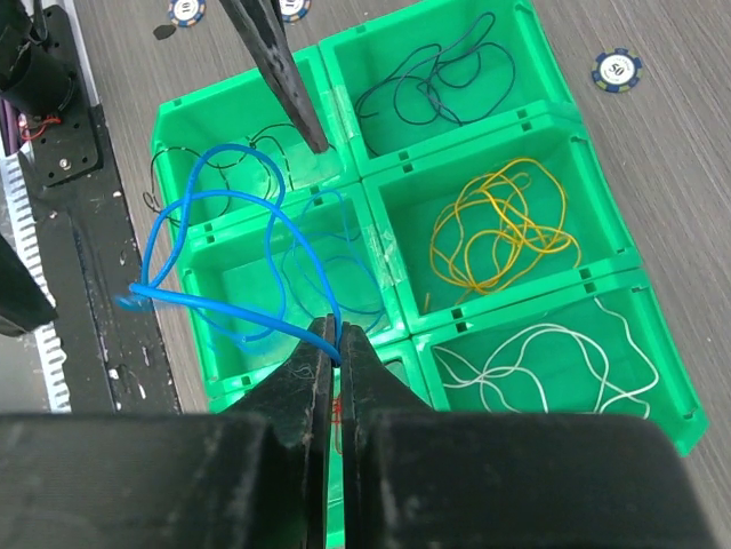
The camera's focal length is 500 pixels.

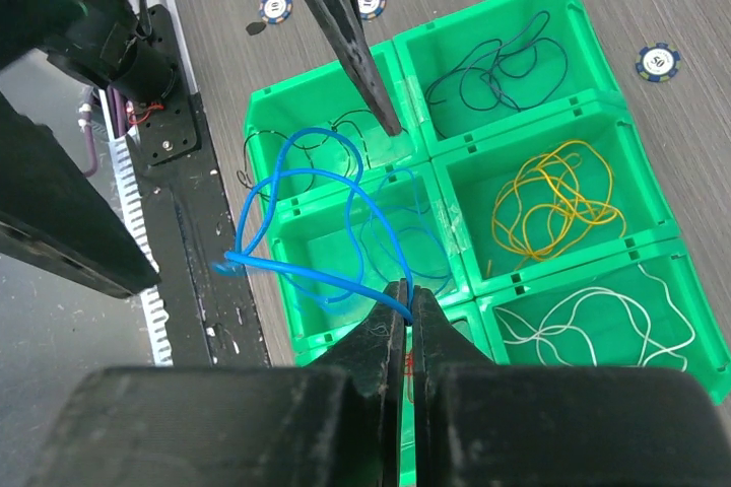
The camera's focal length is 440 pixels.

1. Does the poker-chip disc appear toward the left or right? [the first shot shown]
Right
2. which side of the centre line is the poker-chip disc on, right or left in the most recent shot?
Right
